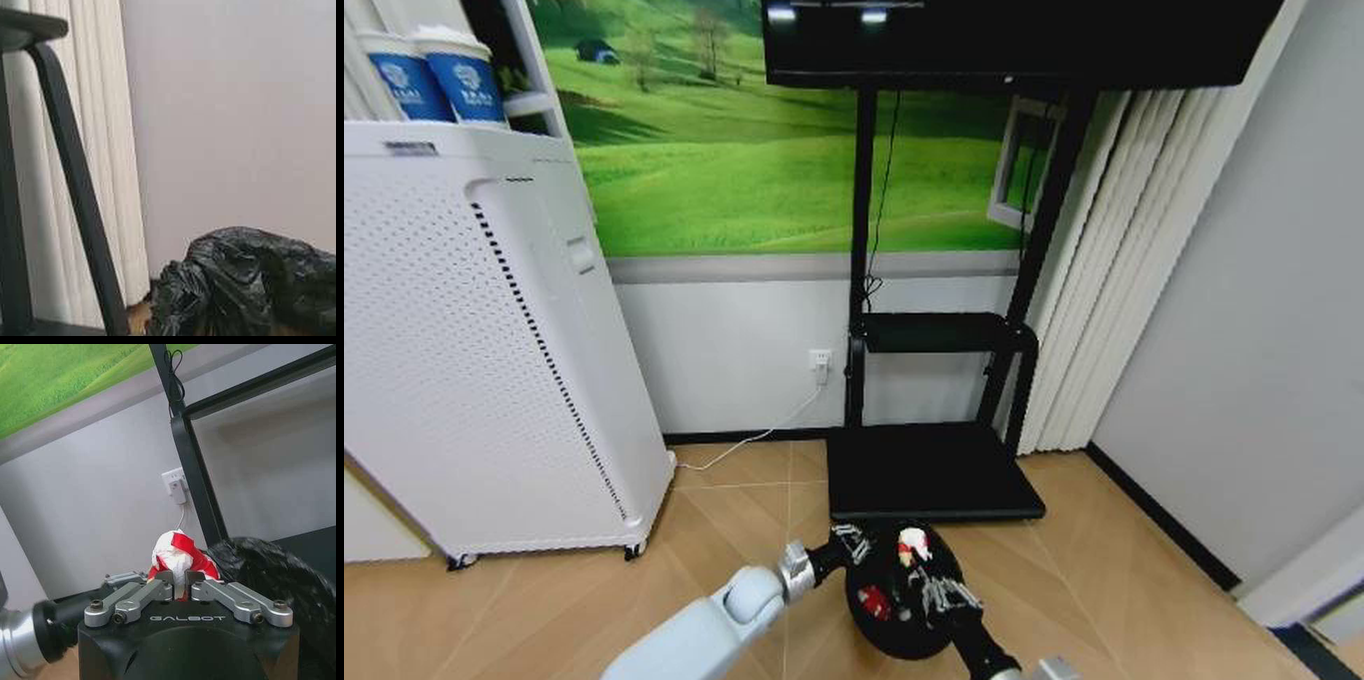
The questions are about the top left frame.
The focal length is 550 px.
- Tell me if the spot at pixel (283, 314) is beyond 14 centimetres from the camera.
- Yes
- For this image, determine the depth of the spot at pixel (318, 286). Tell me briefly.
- Around 29.0 centimetres.
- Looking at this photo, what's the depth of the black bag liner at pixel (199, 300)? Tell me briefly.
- 26.5 centimetres or so.
